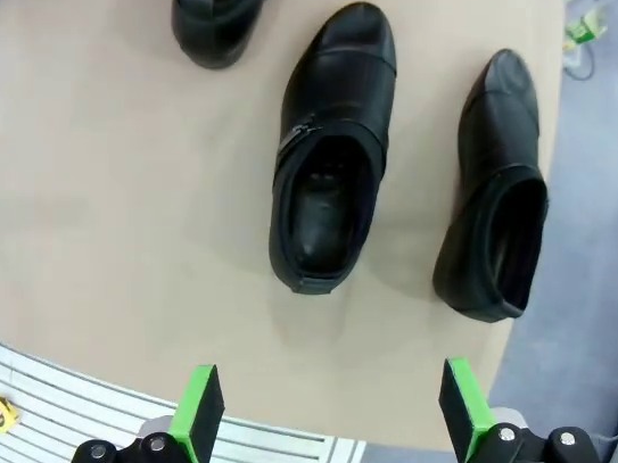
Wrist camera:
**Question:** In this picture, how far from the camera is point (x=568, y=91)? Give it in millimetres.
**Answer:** That's 1386 millimetres.

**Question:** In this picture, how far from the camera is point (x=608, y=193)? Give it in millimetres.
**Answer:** That's 1413 millimetres.

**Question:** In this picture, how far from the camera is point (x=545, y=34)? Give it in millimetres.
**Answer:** That's 399 millimetres.

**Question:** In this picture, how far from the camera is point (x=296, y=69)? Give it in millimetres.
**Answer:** That's 357 millimetres.

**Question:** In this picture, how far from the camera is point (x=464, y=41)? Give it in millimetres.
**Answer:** That's 389 millimetres.

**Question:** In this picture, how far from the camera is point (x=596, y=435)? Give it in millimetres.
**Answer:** That's 1434 millimetres.

